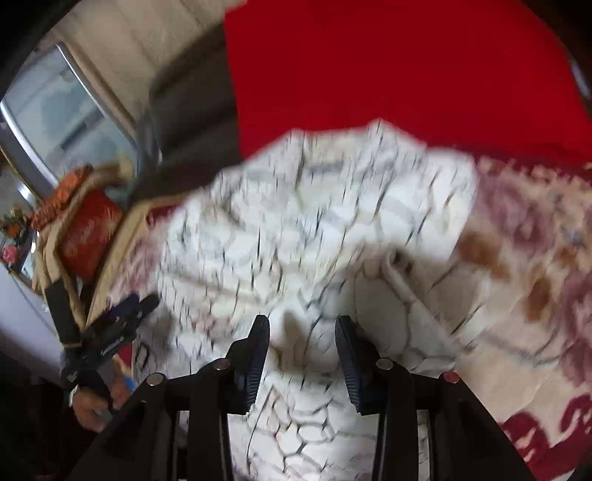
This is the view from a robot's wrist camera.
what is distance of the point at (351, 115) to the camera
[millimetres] The point at (351, 115) sits about 329 mm away.
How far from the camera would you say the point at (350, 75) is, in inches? It's roughly 11.8 in from the lens.
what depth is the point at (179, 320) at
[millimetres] That's 203 mm.
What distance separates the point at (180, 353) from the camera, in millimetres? I'd estimate 190 mm.
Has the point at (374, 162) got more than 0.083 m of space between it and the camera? Yes
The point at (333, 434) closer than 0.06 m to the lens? No
